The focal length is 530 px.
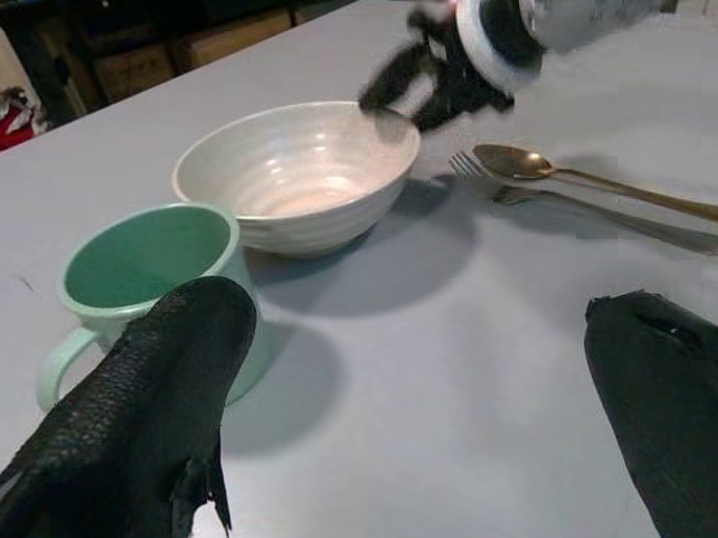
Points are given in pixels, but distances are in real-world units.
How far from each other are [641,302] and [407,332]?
217 millimetres

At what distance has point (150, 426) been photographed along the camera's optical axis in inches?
2.51

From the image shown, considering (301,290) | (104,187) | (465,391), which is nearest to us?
(465,391)

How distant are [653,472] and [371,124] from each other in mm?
347

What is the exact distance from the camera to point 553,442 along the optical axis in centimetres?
23.7

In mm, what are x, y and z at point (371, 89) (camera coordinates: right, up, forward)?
(9, 128, 374)

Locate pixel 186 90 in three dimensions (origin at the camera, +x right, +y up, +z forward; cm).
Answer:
(-20.7, 21.5, 63.5)

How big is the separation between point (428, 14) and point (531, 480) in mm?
279

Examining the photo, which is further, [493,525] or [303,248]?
[303,248]

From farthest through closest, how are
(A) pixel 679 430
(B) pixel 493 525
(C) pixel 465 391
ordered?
1. (C) pixel 465 391
2. (B) pixel 493 525
3. (A) pixel 679 430

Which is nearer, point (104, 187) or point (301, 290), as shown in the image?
point (301, 290)

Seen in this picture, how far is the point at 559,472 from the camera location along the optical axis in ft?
0.743

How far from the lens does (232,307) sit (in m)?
0.088

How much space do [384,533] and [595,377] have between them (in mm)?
151

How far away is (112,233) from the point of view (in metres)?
0.277

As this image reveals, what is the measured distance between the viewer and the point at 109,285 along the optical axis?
27.4 cm

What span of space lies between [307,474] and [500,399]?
98 millimetres

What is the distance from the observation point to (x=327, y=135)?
411 mm

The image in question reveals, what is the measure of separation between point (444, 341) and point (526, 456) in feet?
0.252

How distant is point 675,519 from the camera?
0.241ft

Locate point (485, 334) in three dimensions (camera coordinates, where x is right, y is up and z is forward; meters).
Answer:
(0.070, -0.036, 0.291)

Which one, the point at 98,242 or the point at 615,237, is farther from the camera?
the point at 615,237

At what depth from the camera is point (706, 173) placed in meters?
0.374
